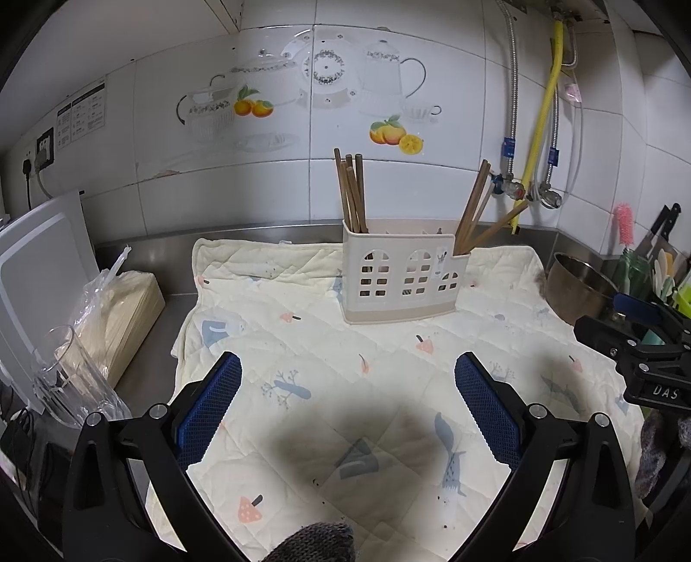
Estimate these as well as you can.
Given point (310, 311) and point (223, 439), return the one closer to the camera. point (223, 439)
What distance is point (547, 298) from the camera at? 0.439 meters
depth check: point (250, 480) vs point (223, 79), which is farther point (223, 79)
